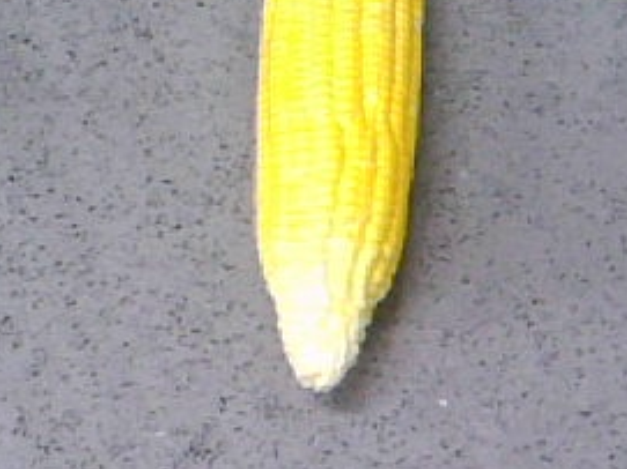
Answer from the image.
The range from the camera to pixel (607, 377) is 315 mm.
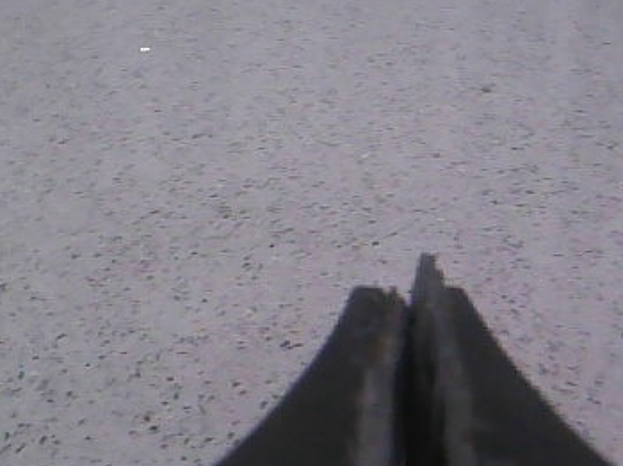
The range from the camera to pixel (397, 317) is 111 mm.
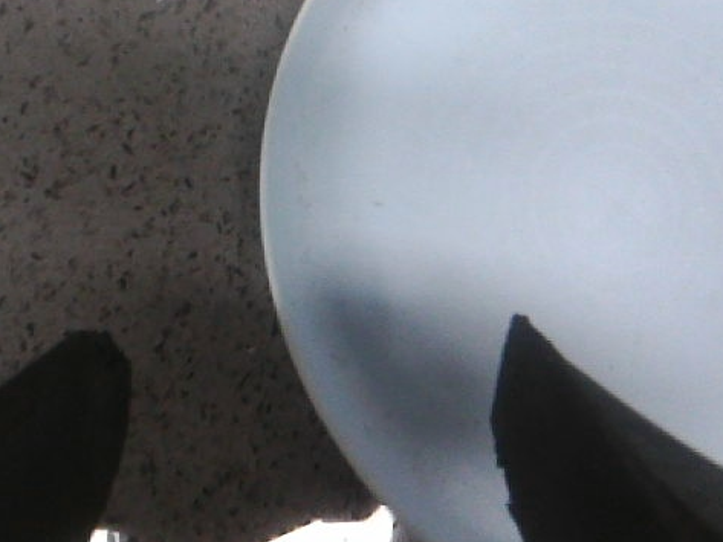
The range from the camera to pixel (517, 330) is 119 mm.
